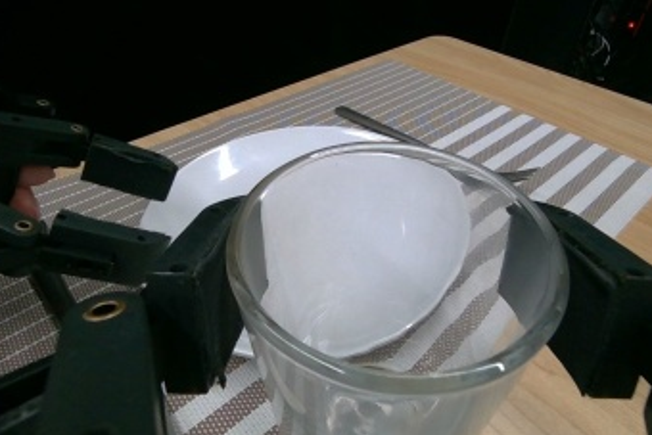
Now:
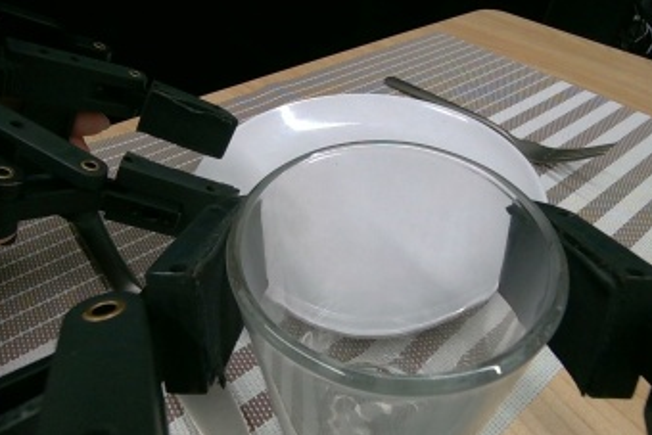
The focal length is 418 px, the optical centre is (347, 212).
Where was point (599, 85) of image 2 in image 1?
[536, 108]
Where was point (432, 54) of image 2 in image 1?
[382, 82]
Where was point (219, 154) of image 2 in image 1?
[162, 197]
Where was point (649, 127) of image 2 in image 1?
[578, 148]
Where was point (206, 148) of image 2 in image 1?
[149, 192]
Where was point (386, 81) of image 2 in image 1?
[336, 111]
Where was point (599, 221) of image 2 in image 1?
hidden
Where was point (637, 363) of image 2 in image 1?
on the gripper
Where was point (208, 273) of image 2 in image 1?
on the gripper
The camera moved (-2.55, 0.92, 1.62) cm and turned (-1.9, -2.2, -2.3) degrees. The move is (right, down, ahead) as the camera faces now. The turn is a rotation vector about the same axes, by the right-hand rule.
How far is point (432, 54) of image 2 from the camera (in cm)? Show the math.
In image 1: (382, 82)
Lens distortion: small
Without the rotation = (382, 82) rotated by (1.9, 2.2, 2.3) degrees = (404, 68)
Disparity in x = 404 - 432 = -28 px
Pixels from centre = 404 - 347 = 57 px
Depth = (focal length * move right - pixels from centre * move ahead) / disparity = (418 * (-2.55) - 57 * 1.62) / (-28) = (-1065.9 - 92.34) / (-28) = -1158.24 / (-28) = 41.4 cm
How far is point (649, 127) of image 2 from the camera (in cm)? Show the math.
In image 1: (578, 148)
Lens distortion: small
Without the rotation = (578, 148) rotated by (1.9, 2.2, 2.3) degrees = (603, 142)
Disparity in x = 603 - 649 = -46 px
Pixels from centre = 603 - 347 = 256 px
Depth = (focal length * move right - pixels from centre * move ahead) / disparity = (418 * (-2.55) - 256 * 1.62) / (-46) = (-1065.9 - 414.72) / (-46) = -1480.62 / (-46) = 32.2 cm
